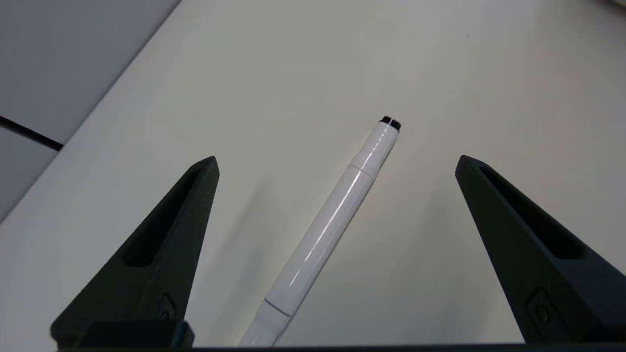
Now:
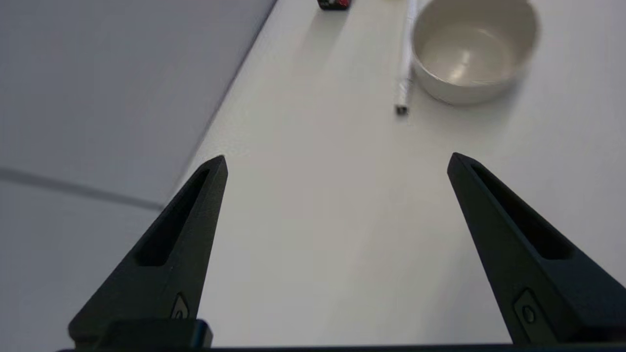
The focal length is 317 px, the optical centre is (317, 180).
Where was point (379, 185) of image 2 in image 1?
[519, 140]
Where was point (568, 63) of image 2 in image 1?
out of view
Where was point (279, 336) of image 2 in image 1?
out of view
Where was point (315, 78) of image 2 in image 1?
out of view
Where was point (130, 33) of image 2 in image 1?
out of view
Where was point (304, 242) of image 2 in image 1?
[376, 238]
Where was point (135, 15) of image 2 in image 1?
out of view
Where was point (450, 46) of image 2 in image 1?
out of view
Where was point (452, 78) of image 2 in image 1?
out of view
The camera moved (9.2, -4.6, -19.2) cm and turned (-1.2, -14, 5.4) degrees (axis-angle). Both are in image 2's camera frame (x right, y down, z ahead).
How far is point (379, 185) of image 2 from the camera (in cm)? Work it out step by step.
In image 1: (519, 140)
Lens distortion: small
Without the rotation = (519, 140) rotated by (1.2, 14, -5.4) degrees = (646, 96)
Disparity in x = 646 - 379 = 267 px
Pixels from centre = 646 - 317 = 329 px
Depth = (focal length * move right - pixels from centre * move ahead) / disparity = (317 * 9.2 - 329 * (-19.2)) / 267 = (2916.4 - (-6316.8)) / 267 = 9233.2 / 267 = 34.6 cm
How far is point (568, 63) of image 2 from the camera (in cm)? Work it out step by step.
In image 1: out of view, so can't triangulate
Estimated depth ≈ 31.3 cm
